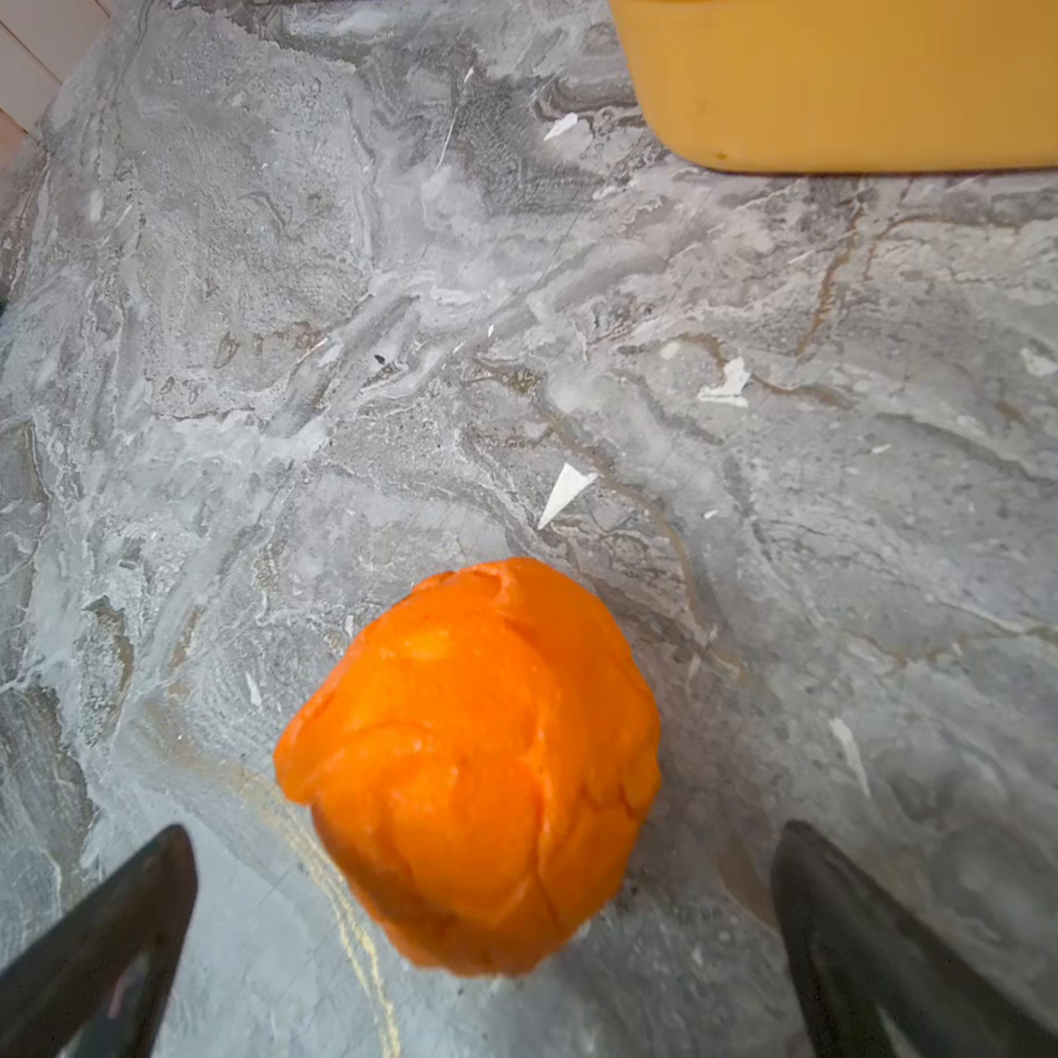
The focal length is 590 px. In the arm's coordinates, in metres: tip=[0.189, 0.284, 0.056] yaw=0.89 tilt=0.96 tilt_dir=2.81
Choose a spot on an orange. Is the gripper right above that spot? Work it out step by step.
Orange: at (473, 769)
Where the gripper would land: (493, 858)
Error right in the picture ≈ 0.005 m, after correcting for the viewing angle (in raw pixels, the point is left of the landing spot)
Error up in the picture ≈ 0.012 m
Picture right, in the arm's axes = (cos(yaw), sin(yaw)) = (cos(0.89), sin(0.89)) = (0.629, 0.777)
Picture up, in the arm's axes = (-sin(yaw), cos(yaw)) = (-0.777, 0.629)
Move = error right * picture right + error up * picture up = 0.005 * (0.629, 0.777) + 0.012 * (-0.777, 0.629) = (-0.006, 0.011) m
New position = tip + move = (0.189, 0.284) + (-0.006, 0.011) = (0.183, 0.295) m
Length of the move = sqrt((-0.006)^2 + 0.011^2) = 0.013 m
Lined up (within 0.02 m)? 0.013 < 0.02, so yes
